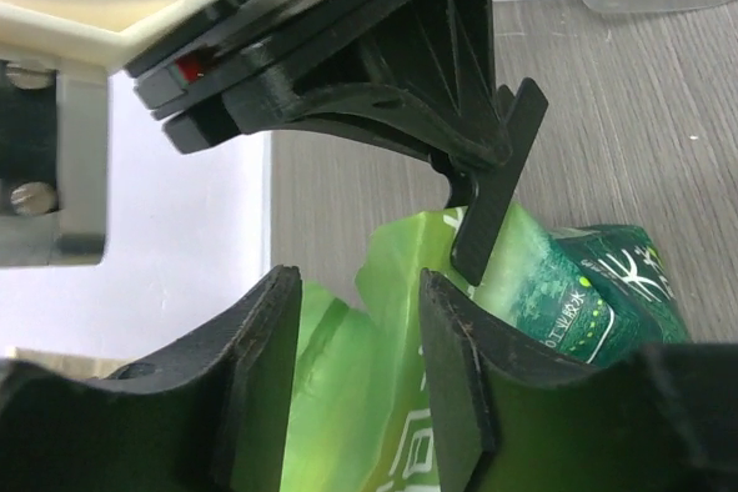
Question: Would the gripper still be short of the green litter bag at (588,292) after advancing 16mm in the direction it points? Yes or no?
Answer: yes

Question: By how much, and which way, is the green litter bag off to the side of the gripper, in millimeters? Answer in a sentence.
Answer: The lateral move that lines the hand up with the green litter bag is 98mm right.

